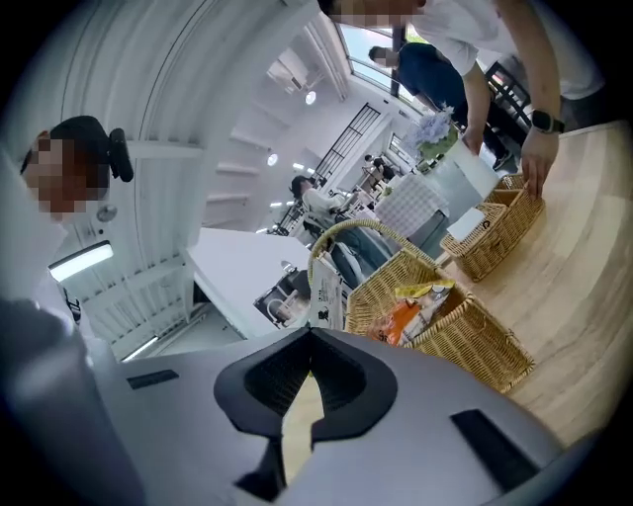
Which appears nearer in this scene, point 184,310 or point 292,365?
point 292,365

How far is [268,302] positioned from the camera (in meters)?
2.362

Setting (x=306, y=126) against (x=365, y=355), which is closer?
(x=365, y=355)

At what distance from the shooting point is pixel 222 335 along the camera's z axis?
3.754 metres

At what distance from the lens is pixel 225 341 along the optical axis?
12.045ft

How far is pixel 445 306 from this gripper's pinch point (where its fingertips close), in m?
0.128

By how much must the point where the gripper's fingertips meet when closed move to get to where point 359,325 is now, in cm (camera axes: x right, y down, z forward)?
(8.4, 6.6, 12.5)

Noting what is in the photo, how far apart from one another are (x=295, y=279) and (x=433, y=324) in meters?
1.752

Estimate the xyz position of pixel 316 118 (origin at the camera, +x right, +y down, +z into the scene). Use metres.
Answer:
(0.088, -4.778, 4.170)

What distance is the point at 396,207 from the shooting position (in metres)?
1.522

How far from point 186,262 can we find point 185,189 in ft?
4.076

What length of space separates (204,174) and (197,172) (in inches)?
3.31

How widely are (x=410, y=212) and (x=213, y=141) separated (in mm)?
2216

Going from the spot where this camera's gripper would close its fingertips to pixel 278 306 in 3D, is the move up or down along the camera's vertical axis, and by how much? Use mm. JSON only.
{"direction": "down", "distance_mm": 773}

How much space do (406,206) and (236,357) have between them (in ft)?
6.087

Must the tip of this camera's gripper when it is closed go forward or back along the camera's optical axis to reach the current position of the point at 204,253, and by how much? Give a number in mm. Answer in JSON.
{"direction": "forward", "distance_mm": 2060}

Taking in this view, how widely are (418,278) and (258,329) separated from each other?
2.152 meters

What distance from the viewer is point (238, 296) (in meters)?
2.084

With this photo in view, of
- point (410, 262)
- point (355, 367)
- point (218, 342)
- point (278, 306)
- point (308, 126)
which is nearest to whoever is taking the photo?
point (355, 367)

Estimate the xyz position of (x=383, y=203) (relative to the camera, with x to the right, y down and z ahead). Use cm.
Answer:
(79.9, -59.2, 158.0)

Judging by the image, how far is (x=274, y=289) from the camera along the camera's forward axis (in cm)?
267.6

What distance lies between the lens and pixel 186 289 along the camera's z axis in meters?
2.537

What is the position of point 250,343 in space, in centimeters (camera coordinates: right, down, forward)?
(-3.6, 5.2, 7.6)

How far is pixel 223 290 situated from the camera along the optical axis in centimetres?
193.4

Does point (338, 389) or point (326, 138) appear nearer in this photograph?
point (338, 389)

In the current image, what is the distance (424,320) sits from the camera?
0.363ft

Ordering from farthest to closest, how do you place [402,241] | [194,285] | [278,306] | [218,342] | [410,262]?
[218,342] → [194,285] → [278,306] → [410,262] → [402,241]
